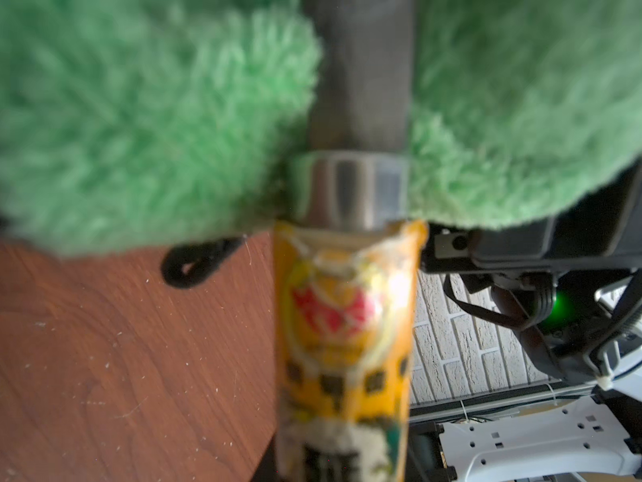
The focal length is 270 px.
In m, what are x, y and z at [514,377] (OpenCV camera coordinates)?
(0.463, 0.304, 0.606)

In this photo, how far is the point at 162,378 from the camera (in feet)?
0.597

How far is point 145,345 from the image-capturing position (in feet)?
0.587

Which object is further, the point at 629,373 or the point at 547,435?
the point at 547,435

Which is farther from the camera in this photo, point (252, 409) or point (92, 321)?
point (252, 409)

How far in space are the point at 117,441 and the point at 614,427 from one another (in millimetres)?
441

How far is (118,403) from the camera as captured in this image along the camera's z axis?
0.510ft

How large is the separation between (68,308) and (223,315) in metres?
0.118

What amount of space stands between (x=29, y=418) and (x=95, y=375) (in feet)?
0.093

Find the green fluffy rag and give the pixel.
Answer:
(126, 125)

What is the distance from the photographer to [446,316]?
597 millimetres

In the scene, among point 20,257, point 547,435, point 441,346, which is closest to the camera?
point 20,257

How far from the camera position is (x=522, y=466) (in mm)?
288

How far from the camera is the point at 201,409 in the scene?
20.1 centimetres

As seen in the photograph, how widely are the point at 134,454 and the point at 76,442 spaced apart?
0.032 metres

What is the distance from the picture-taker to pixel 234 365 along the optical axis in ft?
0.808

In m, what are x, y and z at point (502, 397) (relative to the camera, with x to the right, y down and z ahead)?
(0.437, 0.350, 0.612)

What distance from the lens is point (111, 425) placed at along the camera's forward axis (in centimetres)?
14.9
